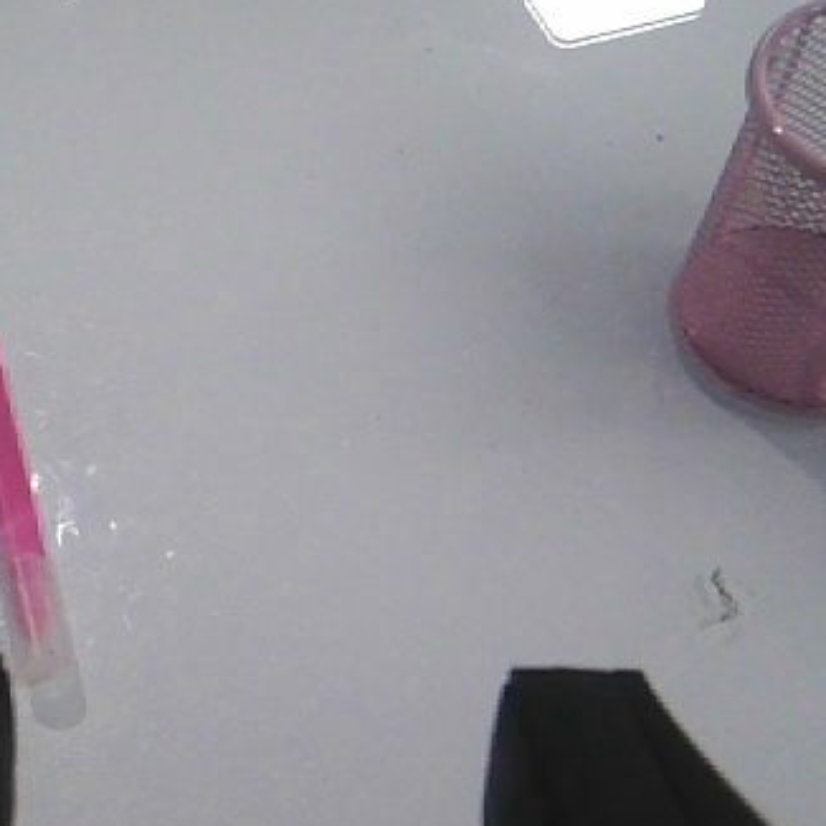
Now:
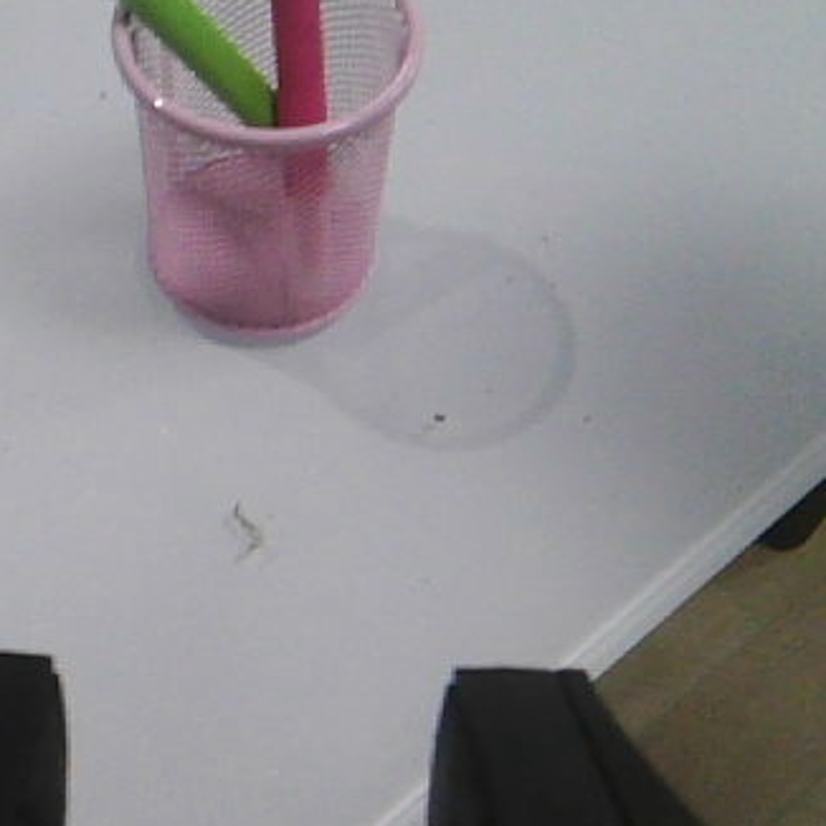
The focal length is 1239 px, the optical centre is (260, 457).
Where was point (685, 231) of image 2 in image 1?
out of view
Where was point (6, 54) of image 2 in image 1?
[559, 78]
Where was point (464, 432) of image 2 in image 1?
out of view
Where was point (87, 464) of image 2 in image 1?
[563, 484]
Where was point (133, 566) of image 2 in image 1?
[591, 596]
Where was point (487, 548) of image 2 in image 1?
out of view
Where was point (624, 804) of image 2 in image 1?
on the gripper
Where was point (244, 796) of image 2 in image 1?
out of view
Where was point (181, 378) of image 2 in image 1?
[676, 428]
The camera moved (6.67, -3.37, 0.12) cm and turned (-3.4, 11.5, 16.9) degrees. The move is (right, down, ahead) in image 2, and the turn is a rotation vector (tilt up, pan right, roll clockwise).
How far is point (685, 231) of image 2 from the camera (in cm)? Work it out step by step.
Match in image 1: out of view, so can't triangulate
Depth ≈ 45.0 cm
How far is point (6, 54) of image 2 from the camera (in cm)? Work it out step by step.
Match in image 1: (559, 78)
Lens distortion: small
Corrected for the turn = (559, 78) rotated by (3.4, -11.5, -16.9) degrees = (179, -30)
Parallax in x = 179 - 6 = 173 px
Pixels from centre = 179 - 260 = -81 px
Depth = (focal length · move right - pixels from centre · move ahead) / parallax = (1239 · 6.67 - (-81) · 0.12) / 173 = (8264.13 - (-9.72)) / 173 = 8273.85 / 173 = 47.8 cm
